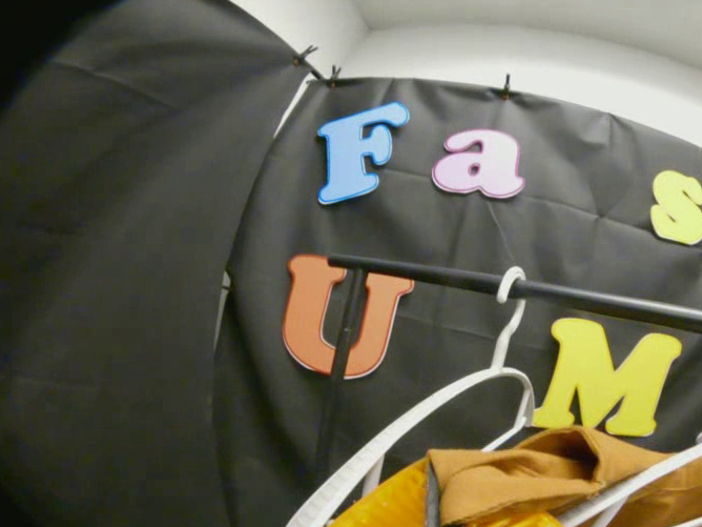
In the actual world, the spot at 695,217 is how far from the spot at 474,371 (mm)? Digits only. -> 713
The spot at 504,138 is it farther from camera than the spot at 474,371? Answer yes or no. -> yes
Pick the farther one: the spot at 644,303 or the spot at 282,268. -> spot at 282,268
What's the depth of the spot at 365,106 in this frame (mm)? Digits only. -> 910
